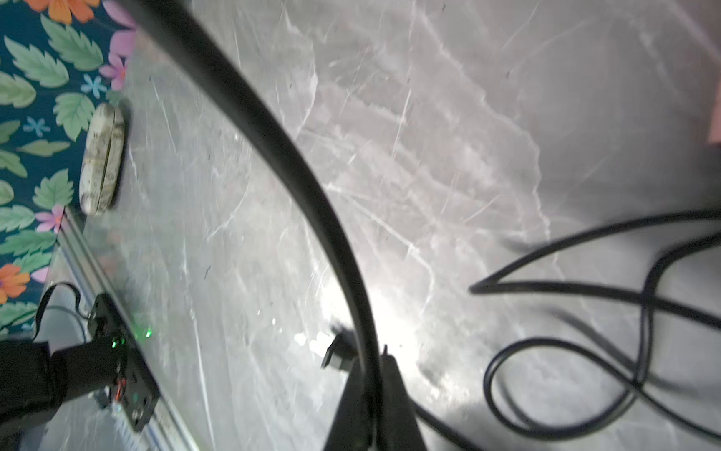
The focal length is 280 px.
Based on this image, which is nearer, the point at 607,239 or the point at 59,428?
the point at 607,239

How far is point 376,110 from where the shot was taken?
9.26 inches

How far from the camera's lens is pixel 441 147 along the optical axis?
0.209 meters

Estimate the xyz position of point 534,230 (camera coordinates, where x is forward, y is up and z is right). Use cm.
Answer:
(18.0, -0.3, 11.3)

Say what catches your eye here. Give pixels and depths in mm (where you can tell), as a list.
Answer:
- cord (282,133)
- small pouch (102,163): 428 mm

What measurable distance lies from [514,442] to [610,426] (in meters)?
0.055

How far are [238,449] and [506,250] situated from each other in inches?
13.14

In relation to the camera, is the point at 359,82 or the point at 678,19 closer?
the point at 678,19

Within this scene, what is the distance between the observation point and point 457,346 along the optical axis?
0.666ft

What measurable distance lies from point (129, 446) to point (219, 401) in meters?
0.214

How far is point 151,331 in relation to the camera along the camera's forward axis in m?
0.404

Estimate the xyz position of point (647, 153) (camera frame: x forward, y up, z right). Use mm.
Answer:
(153, 38, 162)

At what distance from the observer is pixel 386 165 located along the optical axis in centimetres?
23.0

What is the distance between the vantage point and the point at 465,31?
0.657ft

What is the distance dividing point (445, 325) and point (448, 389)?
0.137 ft

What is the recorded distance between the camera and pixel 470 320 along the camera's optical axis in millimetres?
199

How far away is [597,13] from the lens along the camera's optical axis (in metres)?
0.163

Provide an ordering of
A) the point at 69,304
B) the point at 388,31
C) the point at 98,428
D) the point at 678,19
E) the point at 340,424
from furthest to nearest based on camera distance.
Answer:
the point at 69,304 → the point at 98,428 → the point at 388,31 → the point at 678,19 → the point at 340,424
